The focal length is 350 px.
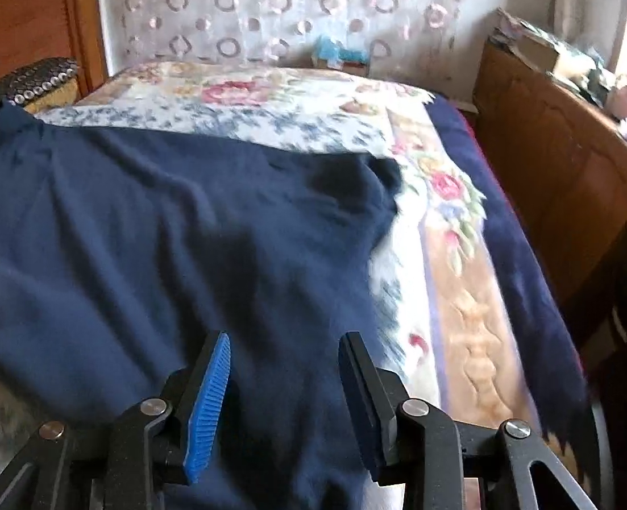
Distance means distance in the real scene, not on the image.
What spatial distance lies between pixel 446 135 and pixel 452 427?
1.193m

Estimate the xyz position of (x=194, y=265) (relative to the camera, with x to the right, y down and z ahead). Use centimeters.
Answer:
(-9.2, 0.8, 26.1)

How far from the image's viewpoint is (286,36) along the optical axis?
1.782 meters

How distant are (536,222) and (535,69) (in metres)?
0.726

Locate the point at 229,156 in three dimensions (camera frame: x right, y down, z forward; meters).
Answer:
(-0.094, -0.112, 0.380)

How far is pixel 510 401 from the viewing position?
458 mm

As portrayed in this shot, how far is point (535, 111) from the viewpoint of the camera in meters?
1.255

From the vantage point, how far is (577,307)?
95.7cm

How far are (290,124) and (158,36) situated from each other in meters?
2.004

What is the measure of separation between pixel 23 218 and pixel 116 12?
2.223 metres

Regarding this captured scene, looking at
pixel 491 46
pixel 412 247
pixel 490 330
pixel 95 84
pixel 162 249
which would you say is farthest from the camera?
pixel 491 46

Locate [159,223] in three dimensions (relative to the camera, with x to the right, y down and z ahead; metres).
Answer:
(-0.138, -0.028, 0.296)

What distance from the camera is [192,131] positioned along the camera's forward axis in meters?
0.434

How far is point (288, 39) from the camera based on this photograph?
179.9cm

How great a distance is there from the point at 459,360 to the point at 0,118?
2.567 feet

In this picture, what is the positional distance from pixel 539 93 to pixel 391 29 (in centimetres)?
93.5

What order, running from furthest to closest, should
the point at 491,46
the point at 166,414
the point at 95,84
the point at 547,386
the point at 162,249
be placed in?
the point at 491,46 → the point at 95,84 → the point at 547,386 → the point at 162,249 → the point at 166,414

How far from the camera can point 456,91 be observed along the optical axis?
6.247 ft

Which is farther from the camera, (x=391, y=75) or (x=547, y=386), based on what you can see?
(x=391, y=75)

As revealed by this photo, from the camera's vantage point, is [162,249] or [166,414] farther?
[162,249]

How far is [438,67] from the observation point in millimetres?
1816

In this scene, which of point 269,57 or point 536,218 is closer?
point 536,218

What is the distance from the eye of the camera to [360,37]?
1759 mm
